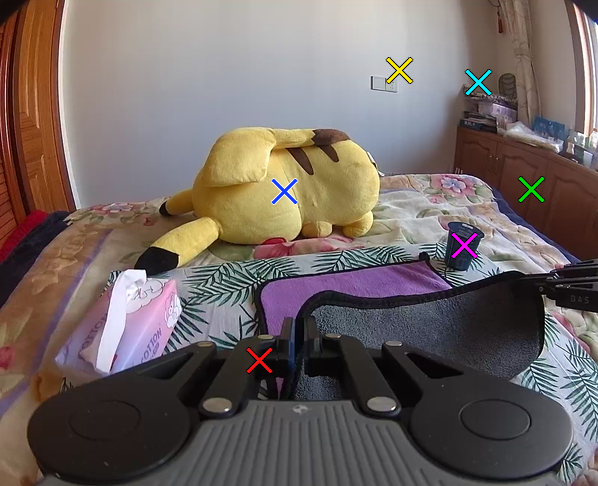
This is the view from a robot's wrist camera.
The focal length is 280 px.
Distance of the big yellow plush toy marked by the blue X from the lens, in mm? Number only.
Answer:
503
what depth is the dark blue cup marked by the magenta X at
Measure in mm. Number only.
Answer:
395
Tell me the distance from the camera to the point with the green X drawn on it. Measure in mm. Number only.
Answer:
1034
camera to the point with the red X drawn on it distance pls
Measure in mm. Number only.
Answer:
92
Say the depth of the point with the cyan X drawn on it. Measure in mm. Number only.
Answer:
1339
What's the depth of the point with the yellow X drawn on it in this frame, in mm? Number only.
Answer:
1285
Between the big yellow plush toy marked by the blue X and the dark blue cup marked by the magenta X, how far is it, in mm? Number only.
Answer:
329
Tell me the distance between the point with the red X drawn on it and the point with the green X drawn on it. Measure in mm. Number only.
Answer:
1572
